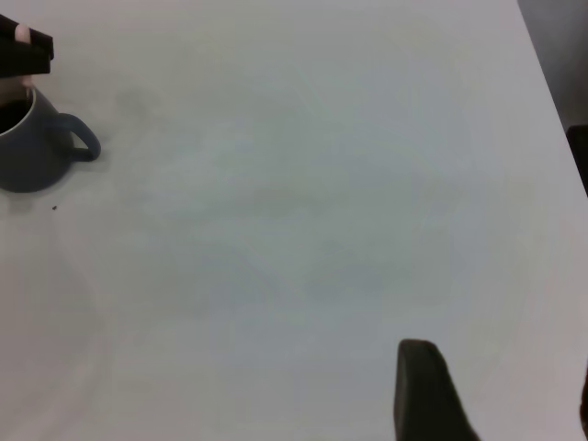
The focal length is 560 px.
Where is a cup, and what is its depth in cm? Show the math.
Pixel: (39, 152)
Edges: (15, 191), (70, 115)
Span in pixels = √((70 - 15)² + (191 - 115)²) = 94 px
Real span ≈ 9.3 cm
Distance from the camera = focal length · real span / span in pixels = 560 · 9.3 / 94 = 55.4 cm
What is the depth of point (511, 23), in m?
0.670
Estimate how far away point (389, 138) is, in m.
0.586
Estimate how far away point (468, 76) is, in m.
0.628
